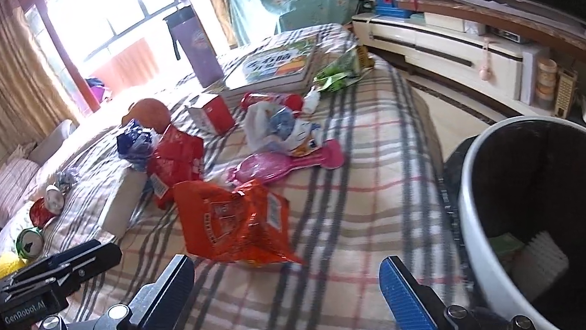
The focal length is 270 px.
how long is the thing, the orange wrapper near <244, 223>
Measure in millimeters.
75
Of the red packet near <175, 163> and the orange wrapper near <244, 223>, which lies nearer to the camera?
orange wrapper
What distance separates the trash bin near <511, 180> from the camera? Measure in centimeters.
18.1
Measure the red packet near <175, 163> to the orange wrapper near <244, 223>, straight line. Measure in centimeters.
13.2
